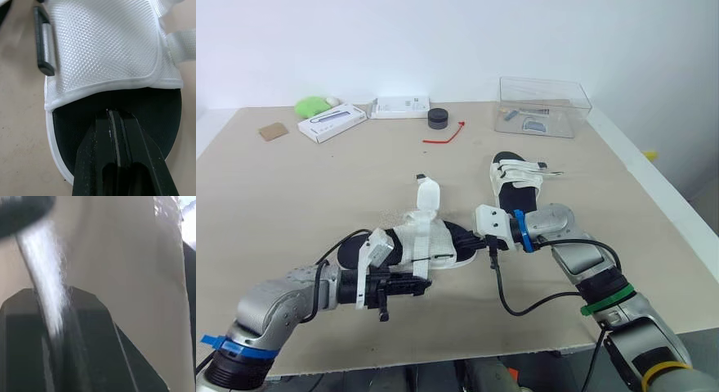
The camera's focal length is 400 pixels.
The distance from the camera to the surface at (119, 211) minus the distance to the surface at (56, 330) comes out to 17 cm.
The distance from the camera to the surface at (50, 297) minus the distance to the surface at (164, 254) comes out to -18 cm.
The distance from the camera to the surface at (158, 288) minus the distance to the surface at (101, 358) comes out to 15 cm.
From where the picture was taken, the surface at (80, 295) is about 8 cm away.
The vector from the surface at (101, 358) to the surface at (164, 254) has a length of 19 cm.
